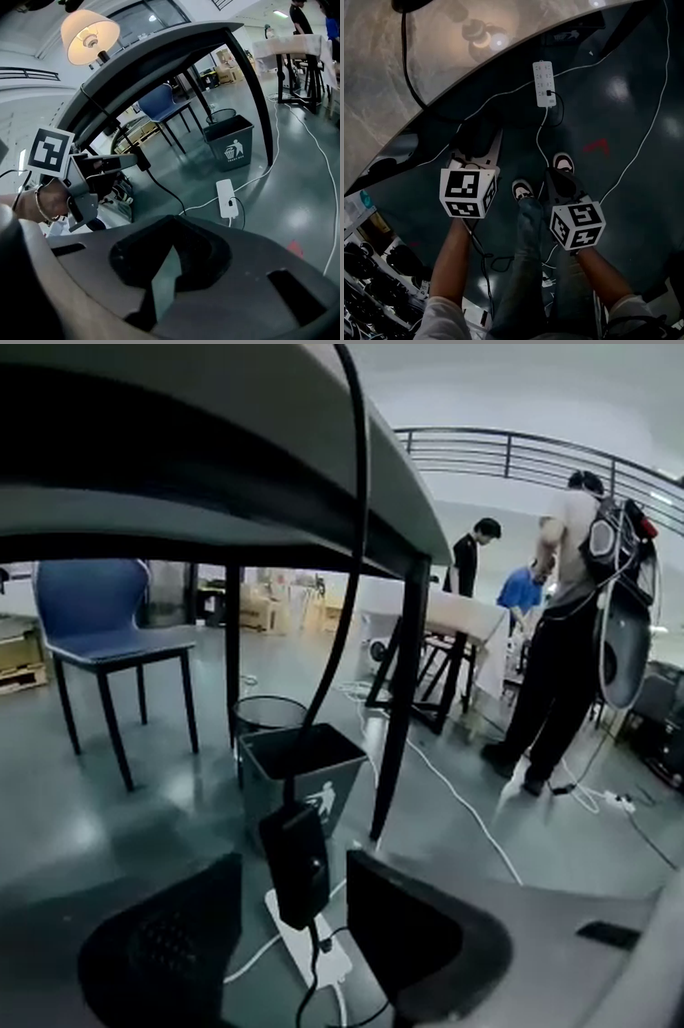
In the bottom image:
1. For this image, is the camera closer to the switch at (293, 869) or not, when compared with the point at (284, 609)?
Yes.
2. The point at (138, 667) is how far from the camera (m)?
0.930 m.
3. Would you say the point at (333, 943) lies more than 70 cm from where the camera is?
No.
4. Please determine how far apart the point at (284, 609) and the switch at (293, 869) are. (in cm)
403.9 cm.
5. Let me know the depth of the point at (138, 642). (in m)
0.722 m.
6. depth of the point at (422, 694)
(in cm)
224.6 cm.
